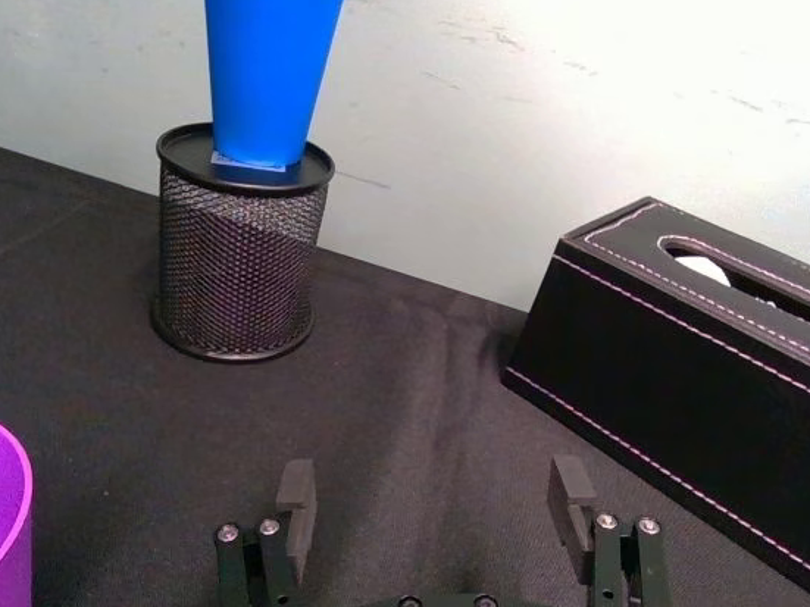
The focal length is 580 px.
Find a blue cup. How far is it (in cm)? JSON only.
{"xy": [271, 18], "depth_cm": 23.8}
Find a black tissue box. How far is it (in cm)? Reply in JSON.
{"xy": [716, 388], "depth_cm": 25.3}
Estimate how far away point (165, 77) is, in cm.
67.5
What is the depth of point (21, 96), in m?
0.744
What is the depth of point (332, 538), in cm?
22.6
